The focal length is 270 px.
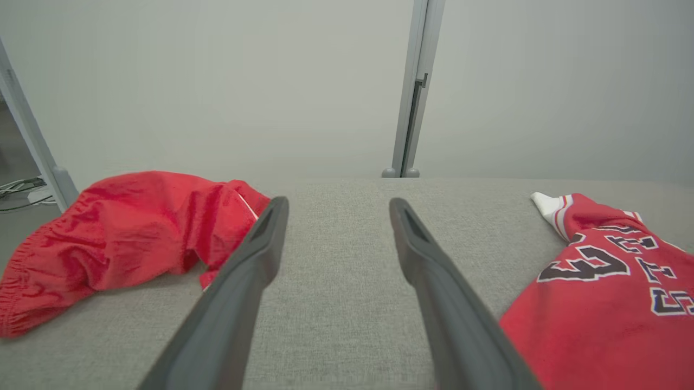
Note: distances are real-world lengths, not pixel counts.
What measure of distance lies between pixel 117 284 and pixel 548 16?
3.035 feet

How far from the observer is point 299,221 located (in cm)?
34.1

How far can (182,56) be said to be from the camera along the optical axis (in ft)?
2.020

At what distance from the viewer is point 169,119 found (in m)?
0.689

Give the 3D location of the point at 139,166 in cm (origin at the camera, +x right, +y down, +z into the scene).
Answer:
(-58.5, -6.3, 74.3)

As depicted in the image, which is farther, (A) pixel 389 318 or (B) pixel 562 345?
(A) pixel 389 318

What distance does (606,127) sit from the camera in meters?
0.747

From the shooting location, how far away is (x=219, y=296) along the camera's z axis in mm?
66

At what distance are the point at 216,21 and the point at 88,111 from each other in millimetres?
427

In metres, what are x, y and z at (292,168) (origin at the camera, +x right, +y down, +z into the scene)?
(-0.155, -0.058, 0.777)

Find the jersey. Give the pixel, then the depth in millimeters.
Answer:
(597, 313), 193 millimeters

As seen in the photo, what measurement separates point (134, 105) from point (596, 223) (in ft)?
3.093

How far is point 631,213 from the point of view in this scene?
0.305 m

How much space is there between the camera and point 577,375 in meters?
0.165

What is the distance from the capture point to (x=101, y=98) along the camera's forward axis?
0.652 meters

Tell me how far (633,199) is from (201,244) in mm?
633

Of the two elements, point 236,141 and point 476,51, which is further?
point 236,141

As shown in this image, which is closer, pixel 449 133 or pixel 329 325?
pixel 329 325
